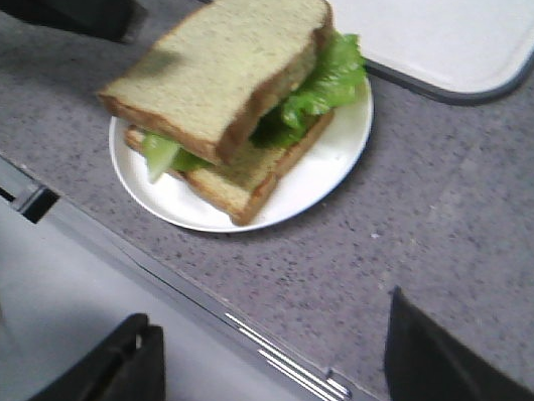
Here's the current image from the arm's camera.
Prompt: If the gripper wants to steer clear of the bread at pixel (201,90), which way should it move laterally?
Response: right

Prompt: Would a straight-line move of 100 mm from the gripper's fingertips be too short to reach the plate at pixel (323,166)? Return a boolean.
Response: True

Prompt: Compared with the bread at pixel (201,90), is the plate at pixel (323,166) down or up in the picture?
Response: down

